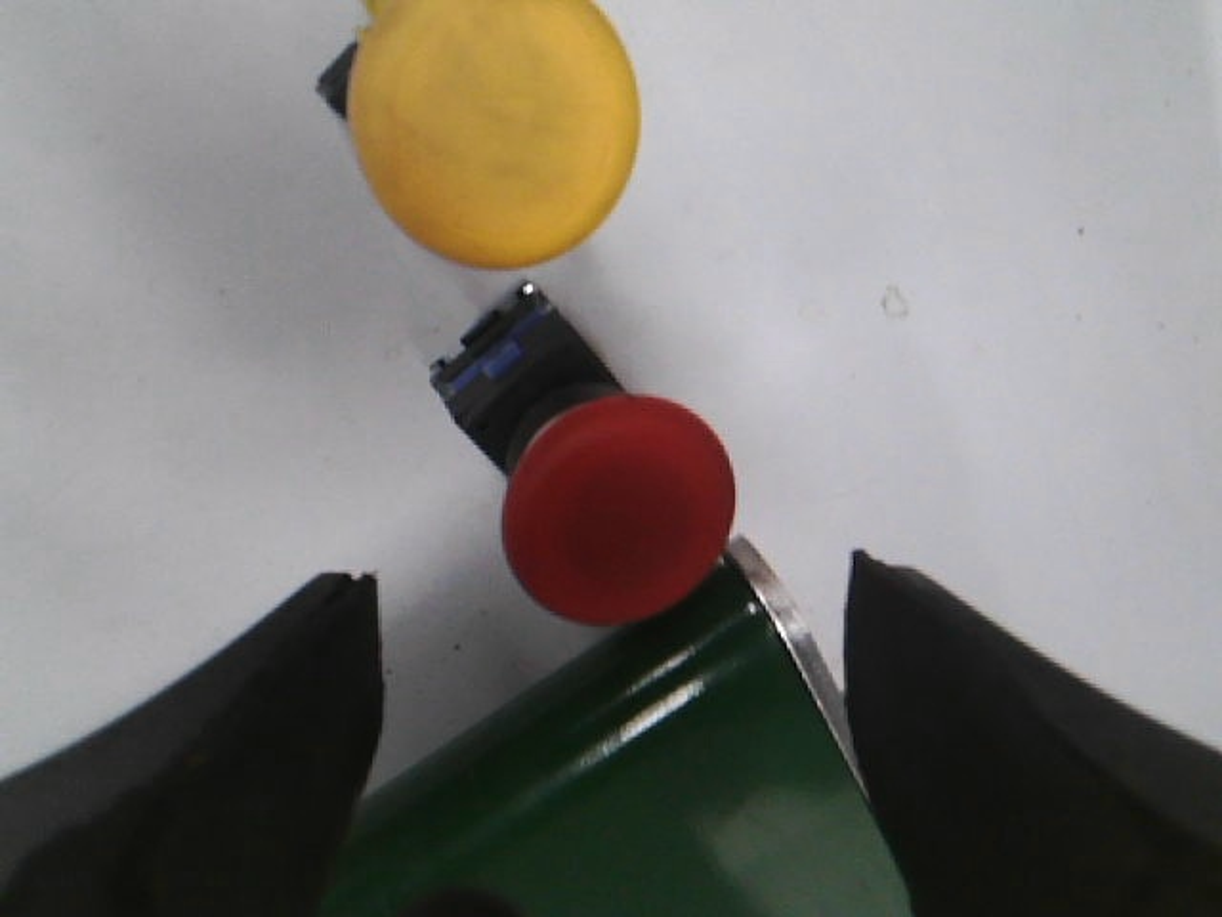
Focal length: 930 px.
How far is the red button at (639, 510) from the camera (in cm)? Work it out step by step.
True span ≈ 3.7 cm
Edges: (505, 510), (734, 510)
Span in the image = 734 − 505 = 229 px
Depth = focal length × true span ÷ span in the image = 930 × 3.7 ÷ 229 = 15.0 cm
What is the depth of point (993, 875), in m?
0.084
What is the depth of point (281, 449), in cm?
20.2
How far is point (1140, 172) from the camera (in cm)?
24.7
